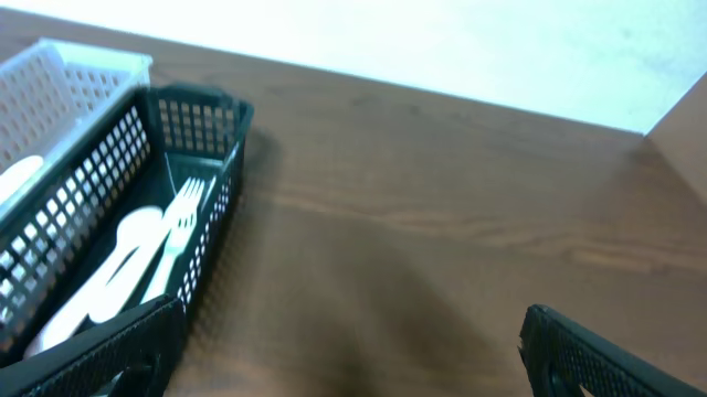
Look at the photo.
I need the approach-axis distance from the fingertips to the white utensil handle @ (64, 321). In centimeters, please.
The white utensil handle @ (64, 321): 13.0 centimeters.
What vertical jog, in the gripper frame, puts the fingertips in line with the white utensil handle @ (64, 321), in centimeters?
You'd move 12.4 centimeters down.
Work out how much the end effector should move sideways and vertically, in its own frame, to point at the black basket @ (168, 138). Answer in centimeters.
Move 20.6 centimeters to the left and 3.5 centimeters down.
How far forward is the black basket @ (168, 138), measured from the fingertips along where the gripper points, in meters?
Around 0.319 meters to go.
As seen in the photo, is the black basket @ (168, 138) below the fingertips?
No.
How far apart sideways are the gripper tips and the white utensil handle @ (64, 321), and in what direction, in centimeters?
Estimate: 21.5 centimeters to the left.
